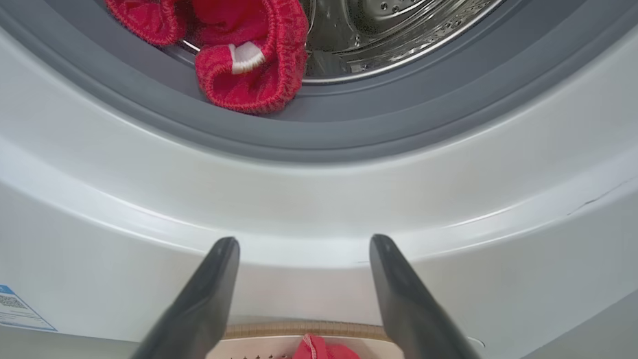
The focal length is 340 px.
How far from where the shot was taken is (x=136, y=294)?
10.33 inches

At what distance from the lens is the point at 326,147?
17.6 cm

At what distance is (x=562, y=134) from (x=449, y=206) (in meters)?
0.066

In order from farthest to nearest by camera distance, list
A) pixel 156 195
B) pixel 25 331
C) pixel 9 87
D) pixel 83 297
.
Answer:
1. pixel 25 331
2. pixel 83 297
3. pixel 156 195
4. pixel 9 87

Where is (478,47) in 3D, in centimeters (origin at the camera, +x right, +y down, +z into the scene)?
(7.5, -6.3, 16.4)

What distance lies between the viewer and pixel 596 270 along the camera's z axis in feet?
0.738

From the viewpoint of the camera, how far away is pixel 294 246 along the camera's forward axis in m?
0.228

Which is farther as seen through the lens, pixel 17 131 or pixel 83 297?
pixel 83 297

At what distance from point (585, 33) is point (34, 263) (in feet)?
1.163

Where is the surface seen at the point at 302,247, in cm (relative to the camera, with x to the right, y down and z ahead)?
(-1.2, 4.7, 22.8)

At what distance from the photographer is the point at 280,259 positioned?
0.228 metres

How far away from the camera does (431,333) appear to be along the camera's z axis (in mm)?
68

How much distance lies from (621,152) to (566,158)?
0.023 metres

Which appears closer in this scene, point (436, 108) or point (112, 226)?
point (436, 108)

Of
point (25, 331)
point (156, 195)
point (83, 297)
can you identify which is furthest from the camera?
point (25, 331)

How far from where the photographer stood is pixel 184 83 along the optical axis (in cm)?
19.6

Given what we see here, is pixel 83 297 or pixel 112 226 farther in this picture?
pixel 83 297

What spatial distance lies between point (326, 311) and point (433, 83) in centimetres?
19.7

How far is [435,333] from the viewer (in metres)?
0.067

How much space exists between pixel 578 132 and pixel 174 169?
21.2 centimetres

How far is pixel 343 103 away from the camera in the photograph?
19.2cm

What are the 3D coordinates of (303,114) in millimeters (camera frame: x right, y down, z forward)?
(-9, -37, 195)

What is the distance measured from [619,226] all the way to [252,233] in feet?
0.717
